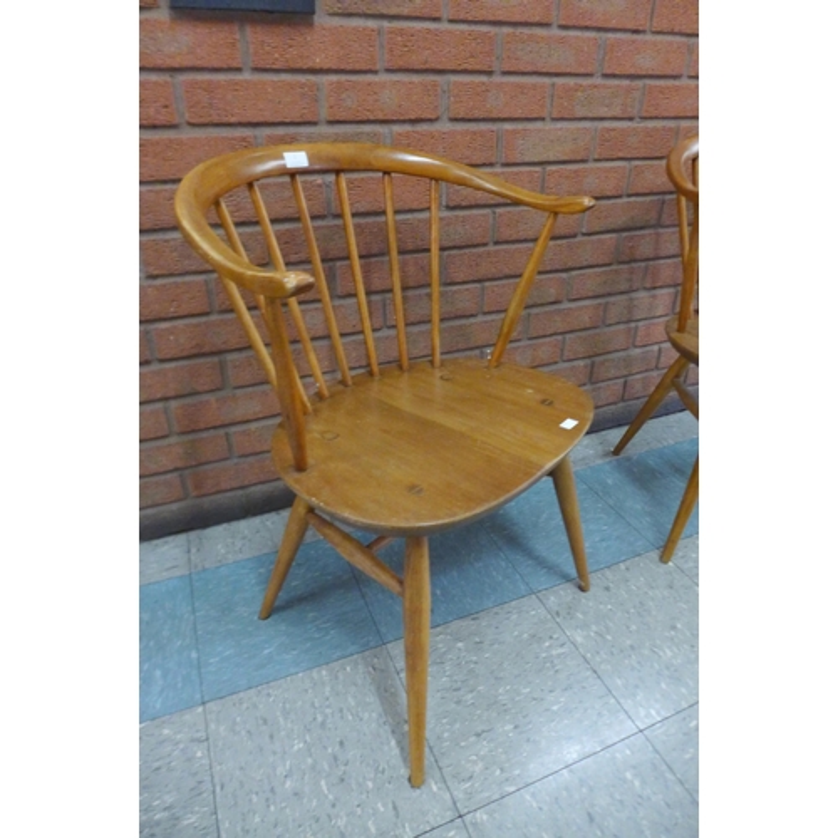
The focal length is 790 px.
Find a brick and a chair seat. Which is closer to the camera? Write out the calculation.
Brick: at (248, 101), depth ≈ 122.2 cm
Chair seat: at (434, 443), depth ≈ 110.1 cm
Compare the depths: 110.1 < 122.2
Answer: chair seat
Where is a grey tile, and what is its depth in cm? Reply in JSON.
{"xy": [512, 701], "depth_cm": 119.5}
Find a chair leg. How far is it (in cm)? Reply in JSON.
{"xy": [418, 647], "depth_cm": 104.5}
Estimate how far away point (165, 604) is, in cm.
135.7
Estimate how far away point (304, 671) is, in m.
1.24
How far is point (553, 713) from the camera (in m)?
1.18
